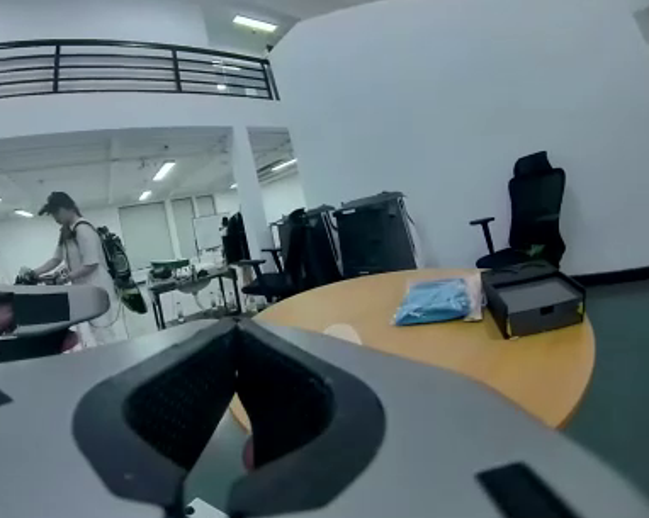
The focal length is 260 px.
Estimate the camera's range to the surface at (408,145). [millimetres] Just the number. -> 2381
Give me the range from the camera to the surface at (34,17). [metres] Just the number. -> 0.809
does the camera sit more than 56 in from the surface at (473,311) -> nope
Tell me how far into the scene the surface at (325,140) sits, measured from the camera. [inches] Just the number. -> 116.1
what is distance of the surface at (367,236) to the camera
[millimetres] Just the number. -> 2198
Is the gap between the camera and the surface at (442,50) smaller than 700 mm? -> nope
